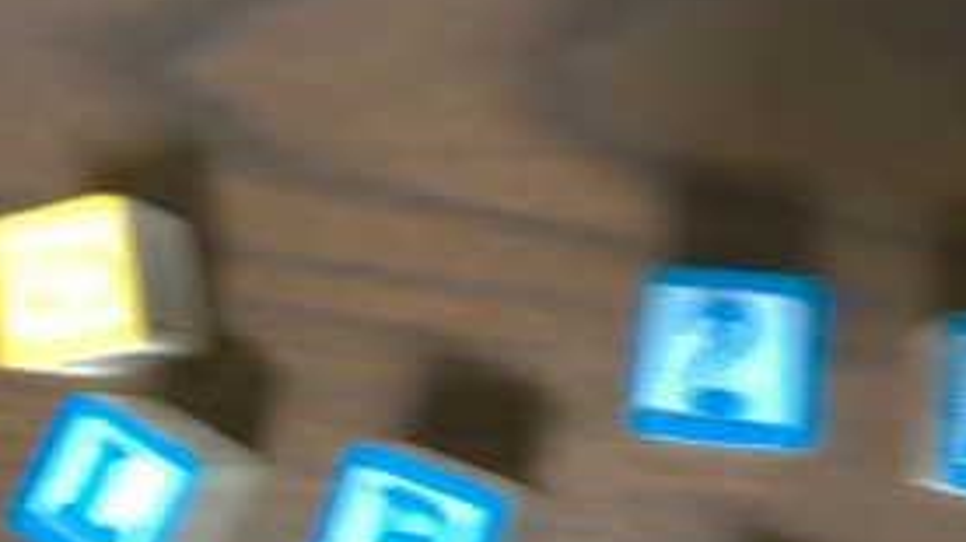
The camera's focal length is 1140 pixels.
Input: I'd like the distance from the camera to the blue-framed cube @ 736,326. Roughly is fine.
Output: 0.19 meters
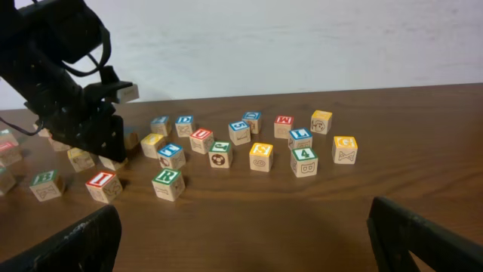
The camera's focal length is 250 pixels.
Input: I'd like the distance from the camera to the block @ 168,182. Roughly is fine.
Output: 0.32 meters
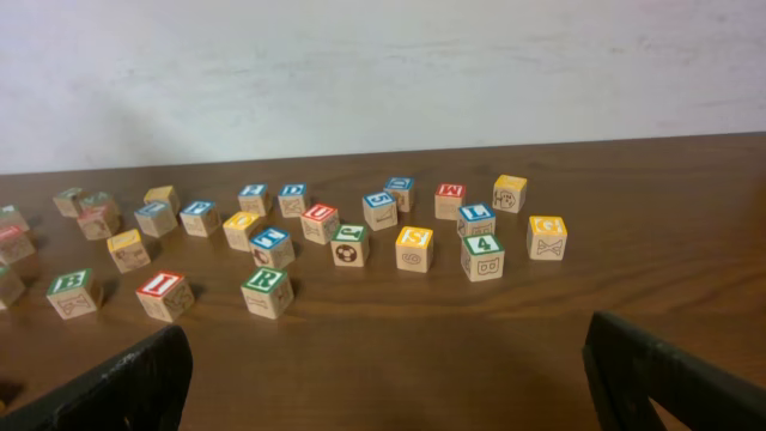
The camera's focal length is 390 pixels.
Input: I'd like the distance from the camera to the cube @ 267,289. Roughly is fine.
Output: 0.32 meters
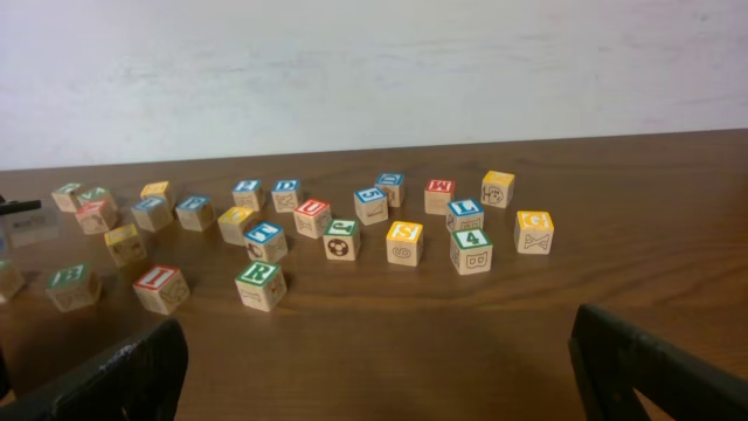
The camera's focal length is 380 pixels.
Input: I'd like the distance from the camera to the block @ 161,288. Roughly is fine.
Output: 0.33 meters
